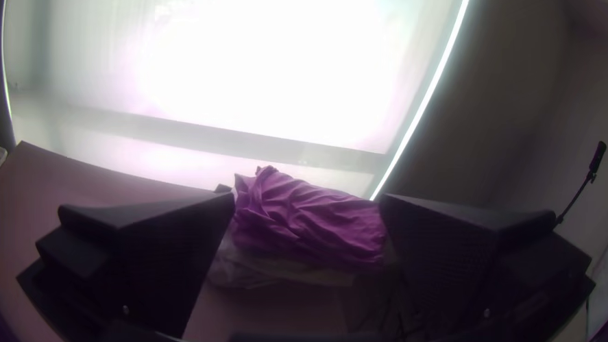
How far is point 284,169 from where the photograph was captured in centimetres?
79.5

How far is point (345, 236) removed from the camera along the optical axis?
17.47 inches

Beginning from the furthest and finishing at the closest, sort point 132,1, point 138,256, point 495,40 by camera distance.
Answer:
point 495,40 → point 132,1 → point 138,256

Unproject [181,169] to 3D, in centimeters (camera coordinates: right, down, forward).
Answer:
(-42.0, 0.6, 73.3)

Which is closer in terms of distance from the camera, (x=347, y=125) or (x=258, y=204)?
(x=258, y=204)

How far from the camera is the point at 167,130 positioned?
636 millimetres

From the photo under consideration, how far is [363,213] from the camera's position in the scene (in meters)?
0.499

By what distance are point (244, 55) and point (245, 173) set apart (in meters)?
0.387

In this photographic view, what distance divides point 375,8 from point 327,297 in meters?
0.724

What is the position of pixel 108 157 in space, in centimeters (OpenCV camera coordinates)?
(-71.8, -1.7, 64.6)

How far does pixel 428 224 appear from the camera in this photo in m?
0.069

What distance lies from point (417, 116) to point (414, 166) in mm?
204

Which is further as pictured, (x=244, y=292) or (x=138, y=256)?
(x=244, y=292)

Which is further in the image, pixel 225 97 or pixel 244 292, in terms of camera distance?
pixel 225 97

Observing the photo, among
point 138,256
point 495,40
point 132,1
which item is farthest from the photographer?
point 495,40

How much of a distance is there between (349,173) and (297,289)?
1.587ft

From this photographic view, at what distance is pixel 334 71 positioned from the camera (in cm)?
59.8

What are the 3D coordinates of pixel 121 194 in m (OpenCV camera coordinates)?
(-0.497, 0.083, 0.502)

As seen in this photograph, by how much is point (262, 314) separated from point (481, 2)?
103.8 cm

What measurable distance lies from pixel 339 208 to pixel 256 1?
52.0 centimetres

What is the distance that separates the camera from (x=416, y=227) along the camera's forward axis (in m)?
0.076

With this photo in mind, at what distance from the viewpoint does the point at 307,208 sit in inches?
18.34

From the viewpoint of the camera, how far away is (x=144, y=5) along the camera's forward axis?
1.290ft
